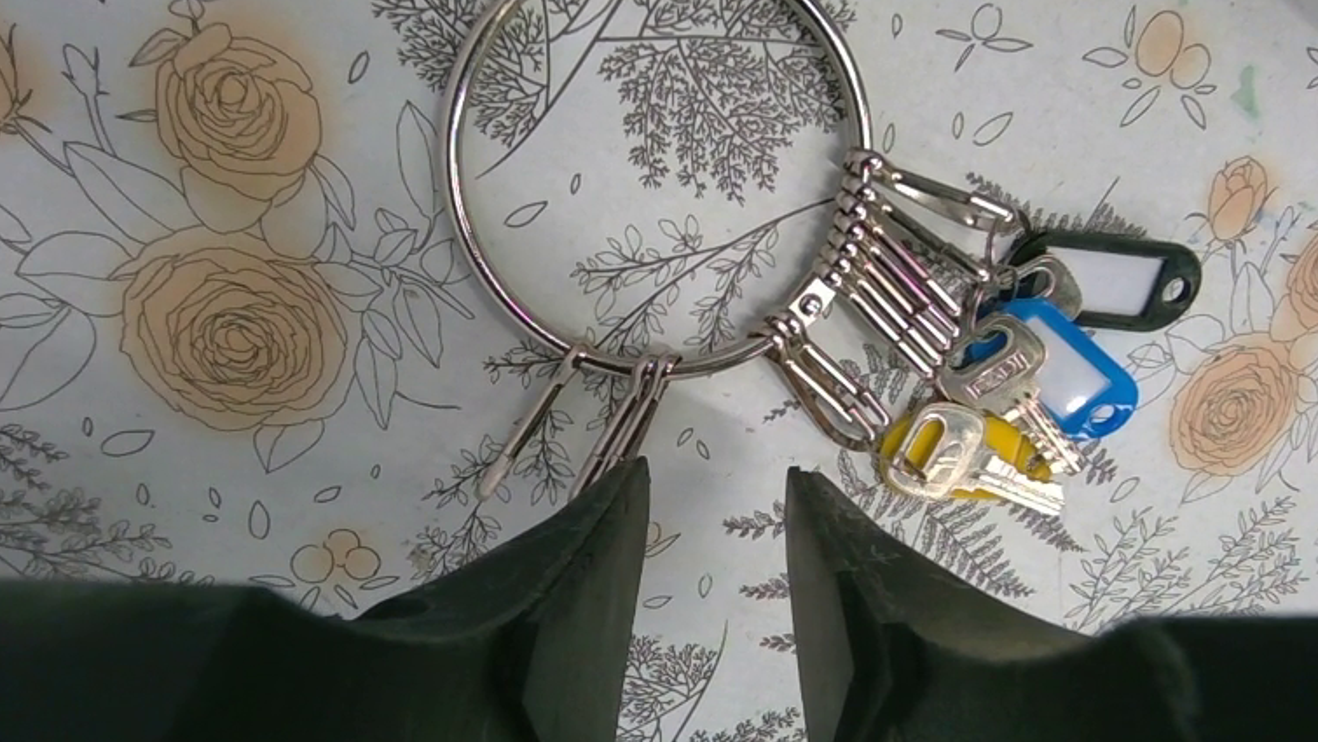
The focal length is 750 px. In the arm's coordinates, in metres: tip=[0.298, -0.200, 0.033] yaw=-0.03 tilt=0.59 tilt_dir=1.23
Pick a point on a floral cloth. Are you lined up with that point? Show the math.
Floral cloth: at (262, 377)
Where the gripper would land: (691, 447)
Offset right in the picture ≈ -0.086 m
Offset up in the picture ≈ 0.020 m
Picture right, in the arm's axes = (cos(yaw), sin(yaw)) = (cos(-0.03), sin(-0.03)) = (1.000, -0.030)
Picture up, in the arm's axes = (-sin(yaw), cos(yaw)) = (0.030, 1.000)
Move = offset right × picture right + offset up × picture up = -0.086 × (1.000, -0.030) + 0.020 × (0.030, 1.000) = (-0.085, 0.023) m
Target = tip + move = (0.298, -0.200) + (-0.085, 0.023) = (0.213, -0.177) m
Distance to move = √((-0.085)² + 0.023²) = 0.088 m
Lined up (within 0.02 m)? 0.088 ≥ 0.02, so no
